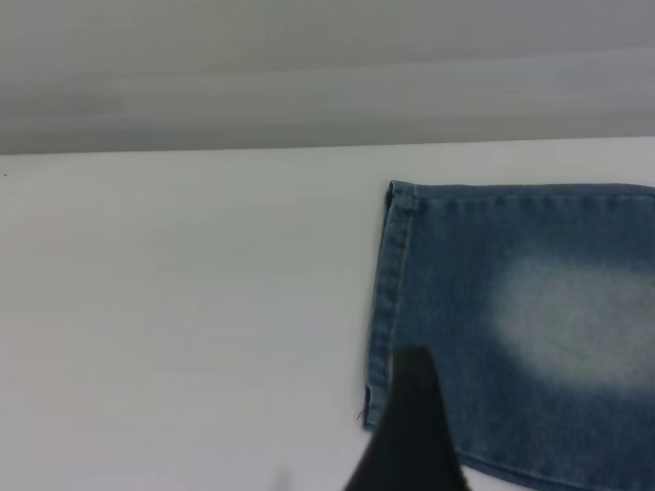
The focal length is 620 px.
Estimate how far from the lens the spot at pixel <302, 213> is. Answer: about 49 cm
What is the distance between the grey wall located at <307, 73> and the leg hem located at <389, 297>, measured point to point? Answer: about 20 cm
What depth does the camera see the grey wall located at <307, 73> at? Answer: about 52 cm
The spot at pixel <250, 146> or the leg hem located at <389, 297>: which one is nearer the camera? Answer: the leg hem located at <389, 297>
Which is nearer to the camera, would you say: the spot at pixel <41, 151> or the spot at pixel <147, 326>? Answer: the spot at pixel <147, 326>
What's the depth to the spot at pixel <625, 150>? Answer: about 53 cm
I'd like the distance from the camera to the spot at pixel <195, 135>. Answer: about 58 cm
